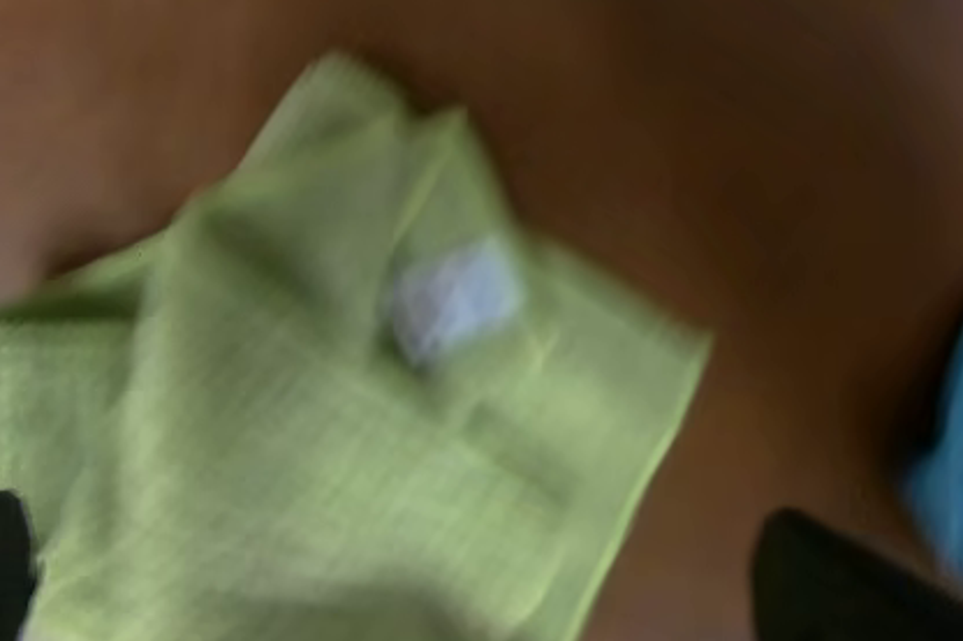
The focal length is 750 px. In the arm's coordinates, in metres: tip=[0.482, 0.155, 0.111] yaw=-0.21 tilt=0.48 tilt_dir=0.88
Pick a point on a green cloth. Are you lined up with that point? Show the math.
Green cloth: pixel (329, 459)
Where the gripper would land: (290, 413)
Error right in the picture ≈ 0.011 m
Error up in the picture ≈ -0.013 m
Picture right, in the arm's axes = (cos(yaw), sin(yaw)) = (cos(-0.21), sin(-0.21)) = (0.978, -0.208)
Picture up, in the arm's axes = (-sin(yaw), cos(yaw)) = (0.208, 0.978)
Move = error right × picture right + error up × picture up = 0.011 × (0.978, -0.208) + (-0.013) × (0.208, 0.978) = (0.008, -0.015) m
New position = tip + move = (0.482, 0.155) + (0.008, -0.015) = (0.490, 0.140) m
Distance to move = √(0.008² + (-0.015)²) = 0.017 m
Lined up (within 0.02 m)? 0.017 < 0.02, so yes
